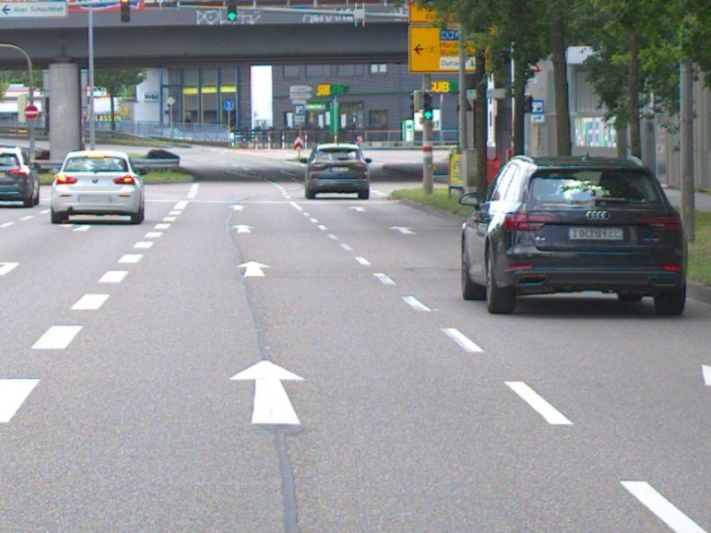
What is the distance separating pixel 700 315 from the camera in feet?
90.7

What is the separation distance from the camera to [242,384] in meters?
19.6

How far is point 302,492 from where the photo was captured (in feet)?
45.2

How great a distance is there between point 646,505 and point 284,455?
96.2 inches

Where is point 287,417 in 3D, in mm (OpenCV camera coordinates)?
(-375, 827, 17510)

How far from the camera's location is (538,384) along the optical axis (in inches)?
784

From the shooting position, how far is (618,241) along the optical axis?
27.2 metres

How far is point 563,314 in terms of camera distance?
27348 mm

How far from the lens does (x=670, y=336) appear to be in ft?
82.9

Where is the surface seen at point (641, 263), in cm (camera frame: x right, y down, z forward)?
(246, -3, 2729)

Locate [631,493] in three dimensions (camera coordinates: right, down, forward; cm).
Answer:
(121, 99, 1398)

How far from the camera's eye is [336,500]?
44.6ft

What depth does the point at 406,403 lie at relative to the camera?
18.6m
